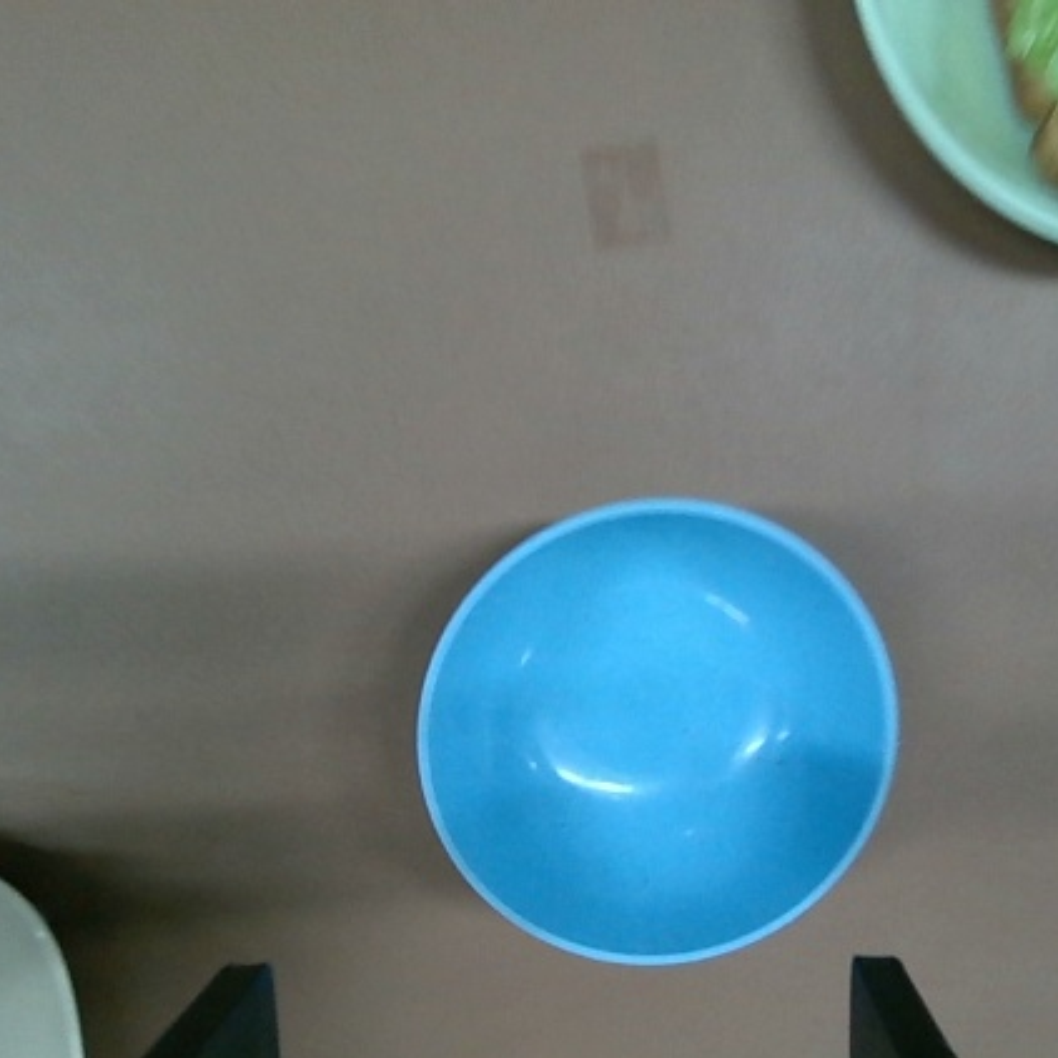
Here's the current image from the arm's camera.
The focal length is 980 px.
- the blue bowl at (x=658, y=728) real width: 13.5 centimeters
